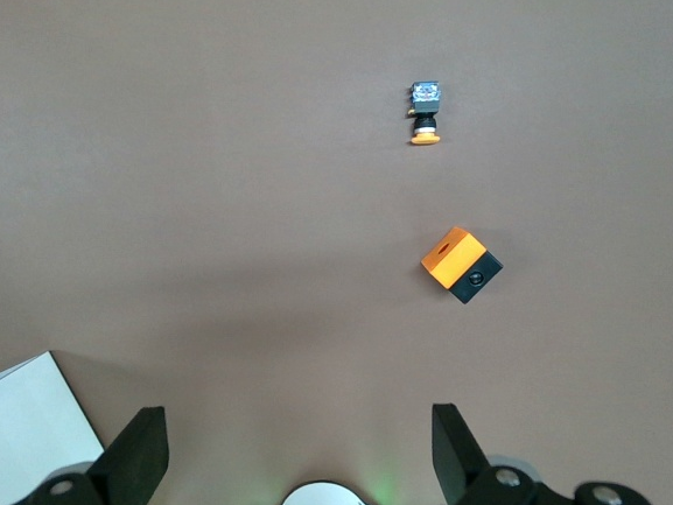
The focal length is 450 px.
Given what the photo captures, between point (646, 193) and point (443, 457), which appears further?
point (646, 193)

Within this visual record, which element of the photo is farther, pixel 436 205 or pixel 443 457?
pixel 436 205

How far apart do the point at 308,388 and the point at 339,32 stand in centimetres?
51.6

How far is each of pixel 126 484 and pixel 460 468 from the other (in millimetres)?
89

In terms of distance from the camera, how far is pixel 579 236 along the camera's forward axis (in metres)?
0.643

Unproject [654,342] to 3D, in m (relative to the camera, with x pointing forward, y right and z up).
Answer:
(0.668, 0.470, -0.133)

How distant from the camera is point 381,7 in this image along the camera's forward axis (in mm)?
595

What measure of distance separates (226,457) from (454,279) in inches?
18.09

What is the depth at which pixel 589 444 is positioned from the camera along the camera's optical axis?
701 mm

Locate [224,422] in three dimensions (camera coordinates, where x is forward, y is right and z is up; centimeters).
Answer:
(70.6, -17.6, -26.8)

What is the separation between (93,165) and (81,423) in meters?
0.396

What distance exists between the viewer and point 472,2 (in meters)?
0.591

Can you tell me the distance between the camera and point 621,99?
60.9 cm

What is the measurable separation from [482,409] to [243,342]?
379 millimetres

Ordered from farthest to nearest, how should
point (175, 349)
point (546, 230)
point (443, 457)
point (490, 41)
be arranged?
point (175, 349) > point (546, 230) > point (490, 41) > point (443, 457)

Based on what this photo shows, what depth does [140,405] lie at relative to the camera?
0.703 metres

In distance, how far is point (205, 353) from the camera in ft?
2.251

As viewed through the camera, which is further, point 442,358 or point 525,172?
point 442,358

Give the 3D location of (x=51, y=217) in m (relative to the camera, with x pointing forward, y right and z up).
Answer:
(0.653, -0.420, 0.052)

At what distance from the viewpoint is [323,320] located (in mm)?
673

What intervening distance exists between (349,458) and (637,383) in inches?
17.81

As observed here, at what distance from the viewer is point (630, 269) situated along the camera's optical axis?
25.58 inches

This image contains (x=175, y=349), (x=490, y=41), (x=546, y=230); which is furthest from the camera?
(x=175, y=349)
